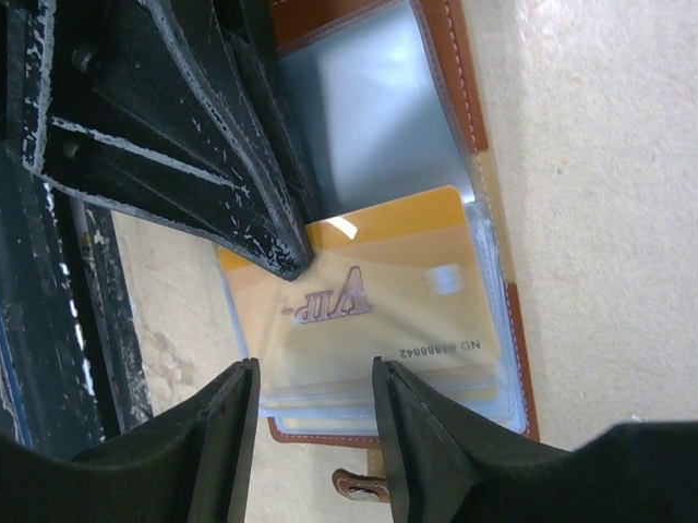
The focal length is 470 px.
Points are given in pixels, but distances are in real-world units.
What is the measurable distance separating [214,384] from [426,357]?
67mm

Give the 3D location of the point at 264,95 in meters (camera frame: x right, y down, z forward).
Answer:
(-0.023, -0.044, 0.125)

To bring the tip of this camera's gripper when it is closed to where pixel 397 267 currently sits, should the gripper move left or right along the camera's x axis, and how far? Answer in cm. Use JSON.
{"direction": "right", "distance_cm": 2.4}

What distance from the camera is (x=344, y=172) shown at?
14.3cm

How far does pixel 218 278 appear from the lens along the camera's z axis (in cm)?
19.7

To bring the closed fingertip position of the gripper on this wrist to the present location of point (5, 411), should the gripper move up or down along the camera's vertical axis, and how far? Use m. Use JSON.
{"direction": "down", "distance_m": 0.049}

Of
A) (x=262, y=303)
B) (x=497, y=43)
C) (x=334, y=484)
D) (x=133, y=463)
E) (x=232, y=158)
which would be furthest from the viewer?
(x=334, y=484)

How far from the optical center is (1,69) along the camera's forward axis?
11.1cm

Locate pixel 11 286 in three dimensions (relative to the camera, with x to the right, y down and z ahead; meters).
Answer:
(-0.181, 0.013, 0.242)

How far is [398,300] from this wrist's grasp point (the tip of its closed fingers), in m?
0.036

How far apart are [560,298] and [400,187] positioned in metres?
0.062

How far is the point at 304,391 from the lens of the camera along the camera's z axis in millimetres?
168

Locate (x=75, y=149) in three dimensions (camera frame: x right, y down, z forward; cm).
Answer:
(-7.5, -3.1, 12.6)

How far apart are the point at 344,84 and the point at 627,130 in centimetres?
8.1

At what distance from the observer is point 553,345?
154 mm

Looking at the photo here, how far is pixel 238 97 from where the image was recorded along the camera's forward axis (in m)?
0.114

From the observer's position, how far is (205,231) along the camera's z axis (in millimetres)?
142

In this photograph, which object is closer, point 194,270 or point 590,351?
point 590,351

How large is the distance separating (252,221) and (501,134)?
0.265 feet

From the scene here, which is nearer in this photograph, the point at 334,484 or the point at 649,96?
the point at 649,96

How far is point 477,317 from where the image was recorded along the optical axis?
142mm

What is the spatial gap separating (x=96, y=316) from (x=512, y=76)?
0.213 meters

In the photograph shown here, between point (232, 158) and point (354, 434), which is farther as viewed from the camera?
point (354, 434)

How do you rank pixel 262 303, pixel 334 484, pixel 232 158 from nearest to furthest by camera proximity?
pixel 232 158 < pixel 262 303 < pixel 334 484

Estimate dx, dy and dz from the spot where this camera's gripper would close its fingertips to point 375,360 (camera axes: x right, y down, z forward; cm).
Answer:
(1.8, -0.7, 0.3)

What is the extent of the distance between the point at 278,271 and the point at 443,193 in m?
0.056

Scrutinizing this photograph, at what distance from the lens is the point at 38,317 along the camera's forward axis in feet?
0.786
